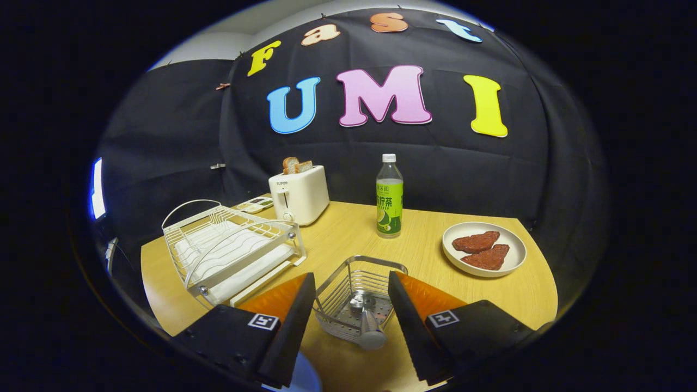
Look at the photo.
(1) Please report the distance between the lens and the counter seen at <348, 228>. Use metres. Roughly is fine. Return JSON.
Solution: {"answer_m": 0.47}
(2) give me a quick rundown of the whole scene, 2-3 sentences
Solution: A gripper with orange and black fingers is over a light wooden table, with a metal wire basket between the fingers. On the table are a cream dish rack, a white toaster with bread in it, a green-labelled bottle and a pale bowl holding two reddish-brown pieces of food. Behind it is a black curtain with colourful letters reading Fast UMI.
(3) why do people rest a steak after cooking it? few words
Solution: So it keeps its juices
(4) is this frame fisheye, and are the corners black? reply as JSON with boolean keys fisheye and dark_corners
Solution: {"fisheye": true, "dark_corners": true}
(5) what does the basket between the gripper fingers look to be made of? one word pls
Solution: Metal
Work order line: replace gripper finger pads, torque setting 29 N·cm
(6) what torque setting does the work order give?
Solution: 29 N·cm
